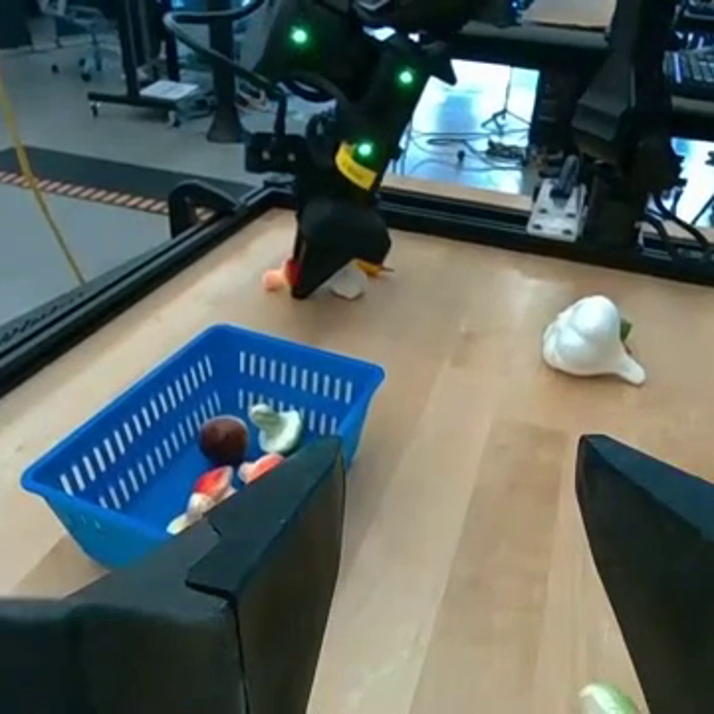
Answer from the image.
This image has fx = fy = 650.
The lateral offset of the blue basket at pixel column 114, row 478 from the gripper fingertips is 6.1 in left.
The forward distance from the fingertips along the approach axis to the blue basket is 7.2 in.
